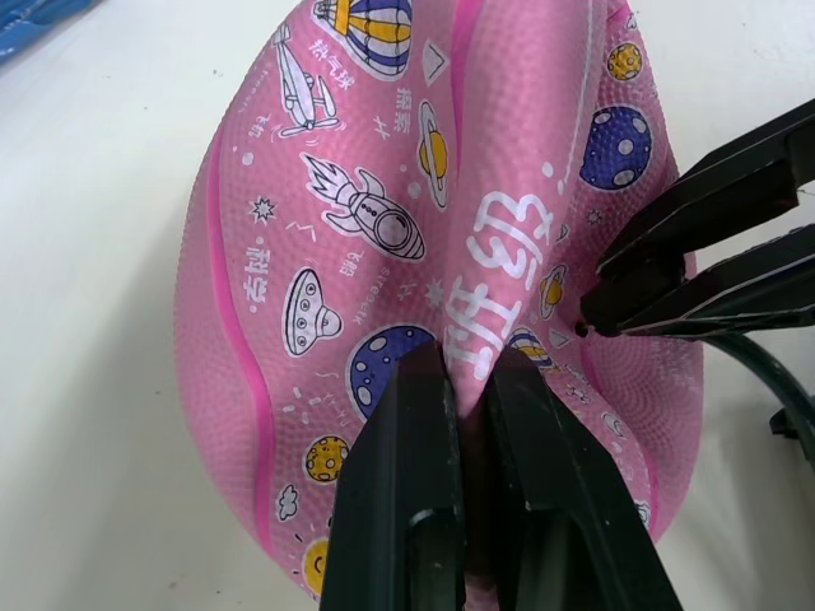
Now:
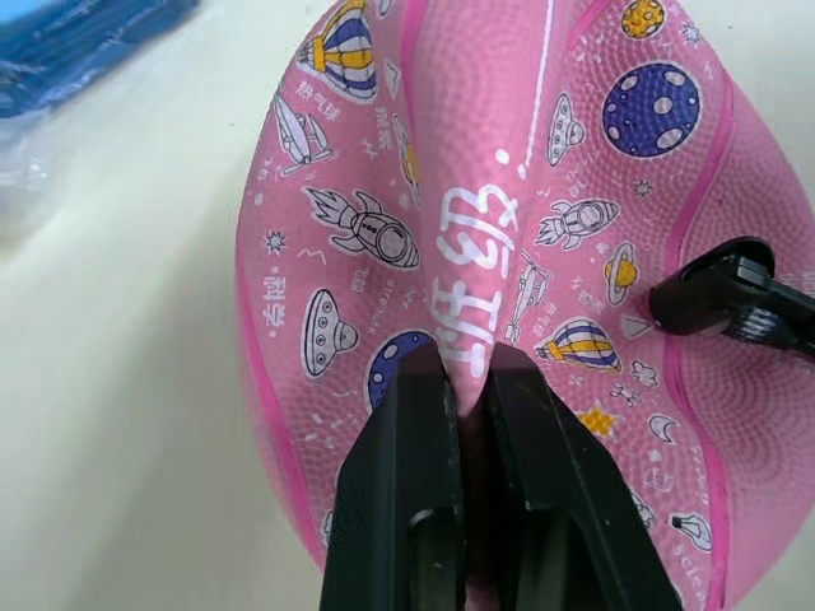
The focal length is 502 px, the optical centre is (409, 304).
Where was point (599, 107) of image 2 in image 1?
hidden
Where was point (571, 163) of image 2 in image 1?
hidden
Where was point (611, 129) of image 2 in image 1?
hidden
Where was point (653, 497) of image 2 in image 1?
hidden
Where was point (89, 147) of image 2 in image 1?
out of view
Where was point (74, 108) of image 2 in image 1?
out of view
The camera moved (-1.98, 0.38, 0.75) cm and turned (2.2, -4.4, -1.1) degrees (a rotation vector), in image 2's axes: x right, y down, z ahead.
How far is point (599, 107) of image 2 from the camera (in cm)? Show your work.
Match in image 1: hidden, so can't triangulate
Estimated depth ≈ 14.7 cm
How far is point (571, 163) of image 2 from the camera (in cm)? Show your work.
Match in image 1: hidden, so can't triangulate
Estimated depth ≈ 15.2 cm
